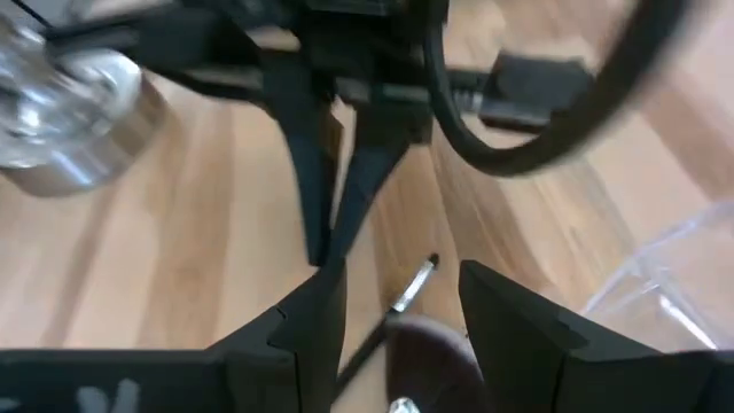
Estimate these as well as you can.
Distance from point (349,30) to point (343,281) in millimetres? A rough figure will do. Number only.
98
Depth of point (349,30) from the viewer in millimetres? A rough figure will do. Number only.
141
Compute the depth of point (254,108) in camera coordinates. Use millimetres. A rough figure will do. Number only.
292
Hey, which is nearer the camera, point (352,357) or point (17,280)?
point (352,357)
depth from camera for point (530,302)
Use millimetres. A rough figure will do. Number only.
77
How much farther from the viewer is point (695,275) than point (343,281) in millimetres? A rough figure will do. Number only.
77
